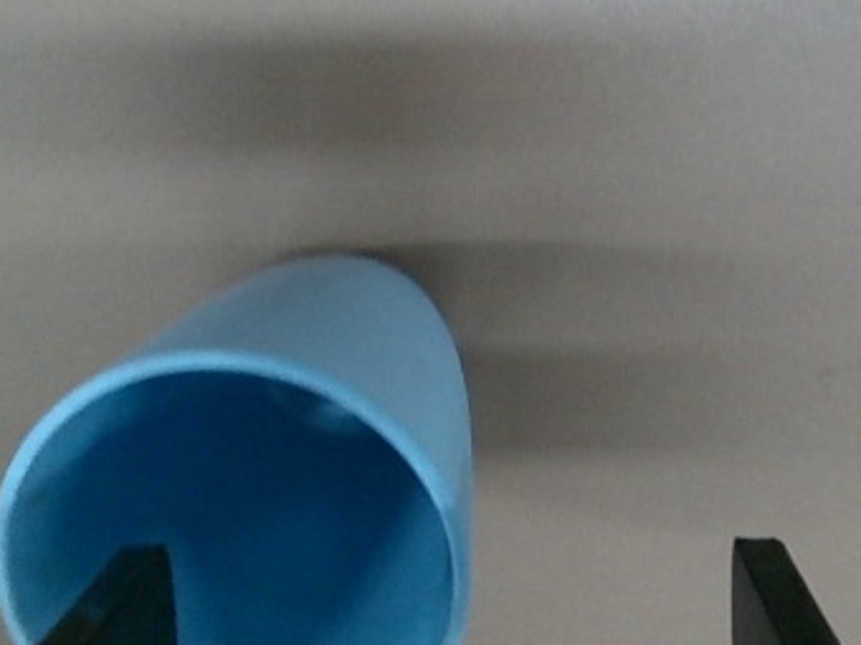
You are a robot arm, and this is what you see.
the light-blue cup at (x=284, y=441) depth value: 0.263 metres.
end effector lateral offset to the light-blue cup at (x=284, y=441): Left 0.051 metres.
